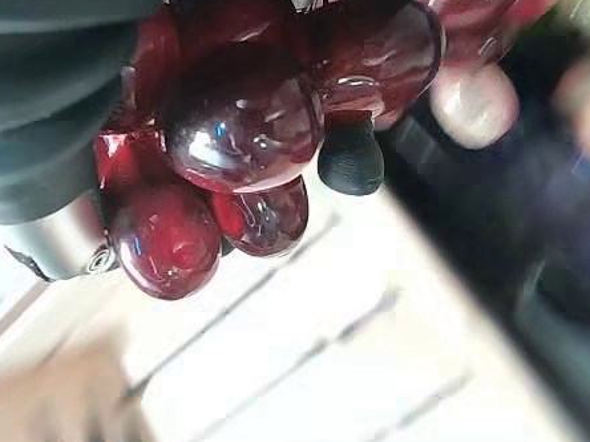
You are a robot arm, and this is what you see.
- Estimate depth: the point at x=274, y=149.
- About 2.8 inches from the camera.
- Are the camera and the point at x=154, y=9 separated by more than 3 inches? (Y/N)
- N.
- How far away from the viewer does the point at x=184, y=278 sit?
- I'd estimate 3.4 inches.
